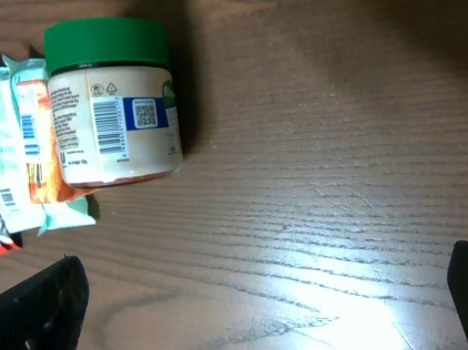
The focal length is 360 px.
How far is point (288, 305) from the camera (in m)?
0.220
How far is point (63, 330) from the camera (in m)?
0.085
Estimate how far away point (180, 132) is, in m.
0.234
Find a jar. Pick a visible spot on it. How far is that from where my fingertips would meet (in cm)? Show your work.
Where the fingertips would meet: pixel (257, 281), depth ≈ 9.5 cm
Jar: pixel (110, 85), depth ≈ 18.0 cm
Forward = object depth − fingertip depth = 18.0 − 9.5 = 8.5 cm
Right of the fingertips ≈ -7.4 cm
Down from the fingertips ≈ -6.7 cm
Distance = √(forward² + right² + down²) = √(8.5² + (-7.4)² + (-6.7)²) = 13.1 cm
